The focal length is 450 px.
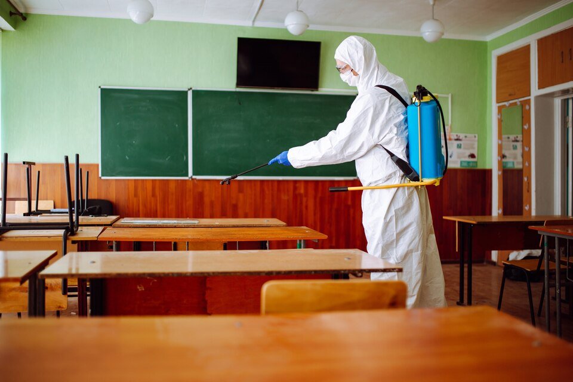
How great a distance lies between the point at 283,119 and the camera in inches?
191

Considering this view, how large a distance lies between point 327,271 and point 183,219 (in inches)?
77.1

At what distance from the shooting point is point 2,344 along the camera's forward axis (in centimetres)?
85

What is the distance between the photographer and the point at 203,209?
186 inches

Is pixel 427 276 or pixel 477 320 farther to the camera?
pixel 427 276

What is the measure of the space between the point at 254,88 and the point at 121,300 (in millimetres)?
3317

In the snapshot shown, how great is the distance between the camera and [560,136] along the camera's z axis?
479 cm

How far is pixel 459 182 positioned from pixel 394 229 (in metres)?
3.33

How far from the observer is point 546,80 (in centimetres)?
459

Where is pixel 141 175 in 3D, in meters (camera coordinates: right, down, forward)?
(-1.49, -0.16, 4.60)

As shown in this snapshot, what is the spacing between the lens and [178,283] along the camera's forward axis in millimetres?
1887

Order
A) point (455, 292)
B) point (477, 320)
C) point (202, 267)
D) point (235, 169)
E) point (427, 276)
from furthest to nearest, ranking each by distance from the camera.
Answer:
point (235, 169) → point (455, 292) → point (427, 276) → point (202, 267) → point (477, 320)

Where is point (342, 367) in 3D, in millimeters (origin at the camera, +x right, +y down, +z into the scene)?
(101, 315, 799)

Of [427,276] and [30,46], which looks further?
[30,46]

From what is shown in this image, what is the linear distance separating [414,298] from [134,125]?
11.1ft

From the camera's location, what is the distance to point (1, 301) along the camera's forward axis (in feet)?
7.65

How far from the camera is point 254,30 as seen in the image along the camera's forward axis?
190 inches

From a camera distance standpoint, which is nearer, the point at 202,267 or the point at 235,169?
the point at 202,267

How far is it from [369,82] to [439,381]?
213 centimetres

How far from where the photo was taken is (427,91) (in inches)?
89.0

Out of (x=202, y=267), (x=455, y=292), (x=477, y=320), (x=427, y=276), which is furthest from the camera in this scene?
(x=455, y=292)

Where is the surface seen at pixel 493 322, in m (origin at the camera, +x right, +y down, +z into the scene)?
(0.48, 0.31, 1.04)

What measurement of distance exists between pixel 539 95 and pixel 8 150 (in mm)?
5438
